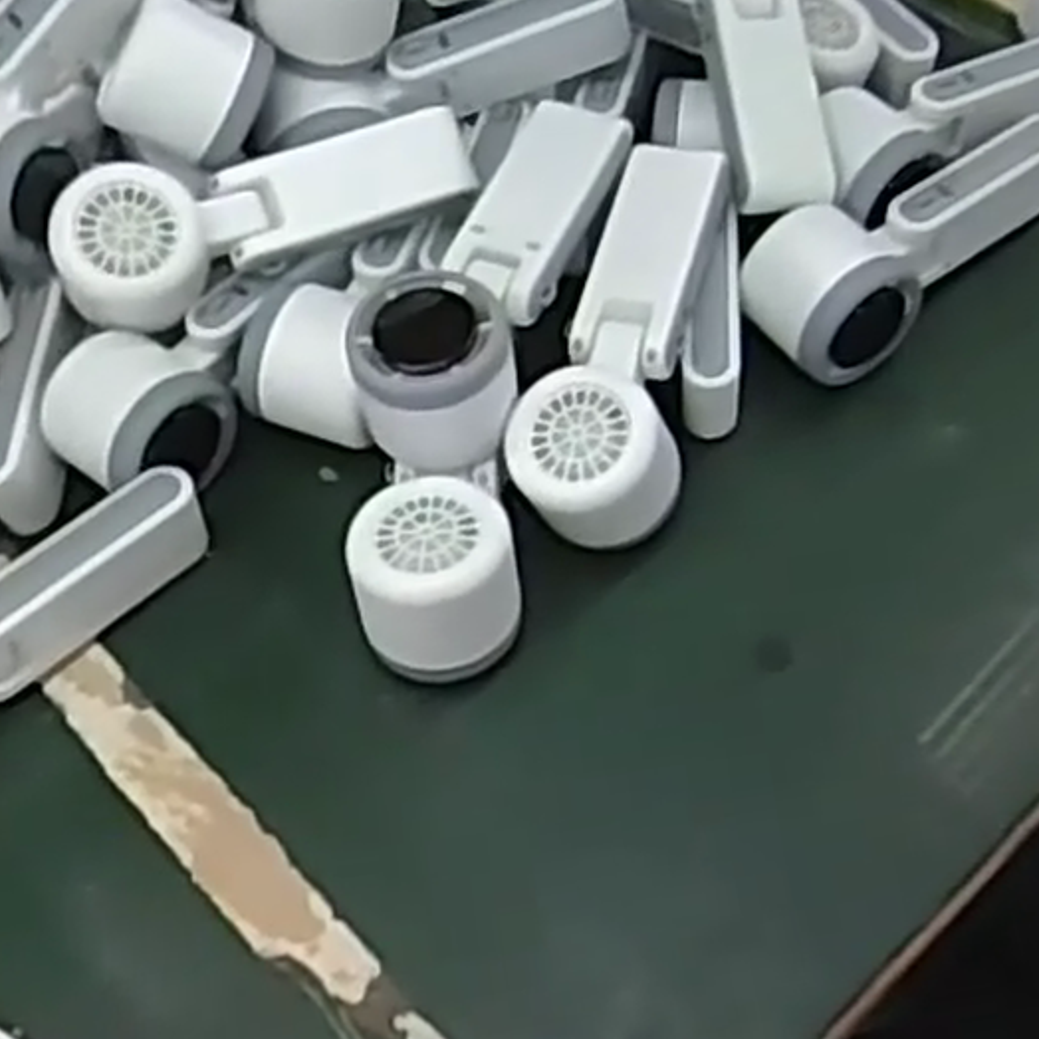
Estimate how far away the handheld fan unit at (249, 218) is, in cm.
61.6
